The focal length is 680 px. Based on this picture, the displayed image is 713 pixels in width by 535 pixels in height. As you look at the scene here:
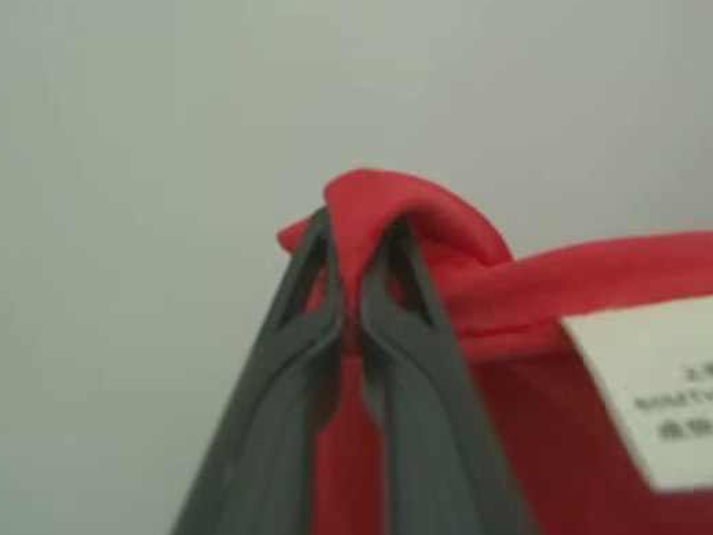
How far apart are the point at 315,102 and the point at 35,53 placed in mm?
177

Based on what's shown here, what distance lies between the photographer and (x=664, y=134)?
530mm

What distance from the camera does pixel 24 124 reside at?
402mm

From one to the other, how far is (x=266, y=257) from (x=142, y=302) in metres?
0.086

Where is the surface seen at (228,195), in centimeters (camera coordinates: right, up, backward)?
(-8.6, 4.7, -44.5)

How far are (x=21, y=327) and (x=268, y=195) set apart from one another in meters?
0.178

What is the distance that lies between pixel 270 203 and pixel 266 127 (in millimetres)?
51

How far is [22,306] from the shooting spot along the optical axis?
0.432 m

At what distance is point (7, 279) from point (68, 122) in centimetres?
10.7

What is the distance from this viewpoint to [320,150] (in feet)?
1.481

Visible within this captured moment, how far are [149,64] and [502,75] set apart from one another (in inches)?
9.87

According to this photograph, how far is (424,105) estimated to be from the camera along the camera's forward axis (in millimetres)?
484

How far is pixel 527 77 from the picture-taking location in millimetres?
494

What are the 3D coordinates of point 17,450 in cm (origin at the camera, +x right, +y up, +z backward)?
(-22.4, -12.0, -45.7)

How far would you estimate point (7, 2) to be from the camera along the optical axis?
1.246 feet

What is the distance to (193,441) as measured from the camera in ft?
1.600

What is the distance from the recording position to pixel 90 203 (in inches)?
16.72

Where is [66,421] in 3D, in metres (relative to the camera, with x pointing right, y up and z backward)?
(-0.193, -0.101, -0.460)
